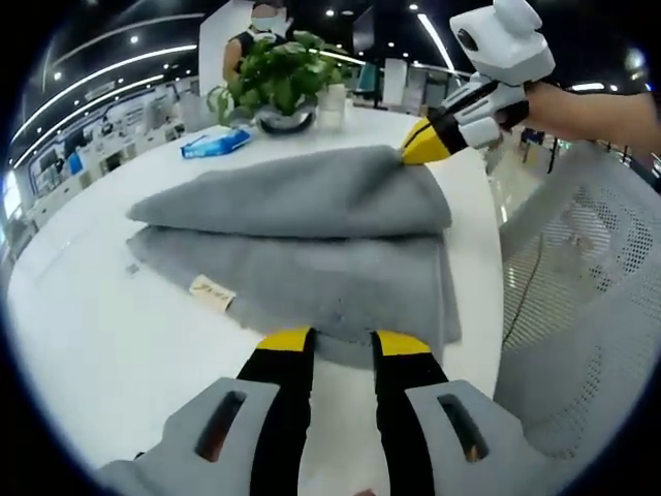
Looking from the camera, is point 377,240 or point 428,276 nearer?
point 428,276

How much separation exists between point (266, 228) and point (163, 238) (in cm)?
13.0

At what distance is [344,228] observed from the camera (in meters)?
0.179

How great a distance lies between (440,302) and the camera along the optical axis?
0.137 m

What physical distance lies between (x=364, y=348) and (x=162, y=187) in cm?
43.0

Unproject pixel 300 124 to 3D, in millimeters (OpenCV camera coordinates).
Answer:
(-105, -314, 527)

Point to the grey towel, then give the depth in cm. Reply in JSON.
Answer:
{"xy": [300, 233], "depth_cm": 18.0}

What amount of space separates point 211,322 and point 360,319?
101 millimetres

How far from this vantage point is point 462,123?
13.1 cm

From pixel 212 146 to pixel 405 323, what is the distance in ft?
1.657

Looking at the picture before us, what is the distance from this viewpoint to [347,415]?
0.086 m

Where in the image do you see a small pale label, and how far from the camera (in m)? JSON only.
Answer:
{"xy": [213, 295], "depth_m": 0.139}

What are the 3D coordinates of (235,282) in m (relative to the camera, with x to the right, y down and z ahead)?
(-0.076, 0.031, 0.147)

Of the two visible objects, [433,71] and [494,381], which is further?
[433,71]

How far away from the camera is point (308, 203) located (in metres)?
0.176

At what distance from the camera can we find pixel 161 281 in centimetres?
14.3

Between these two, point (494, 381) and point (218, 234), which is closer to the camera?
point (494, 381)

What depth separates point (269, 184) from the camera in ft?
0.586

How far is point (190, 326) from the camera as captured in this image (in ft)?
0.389
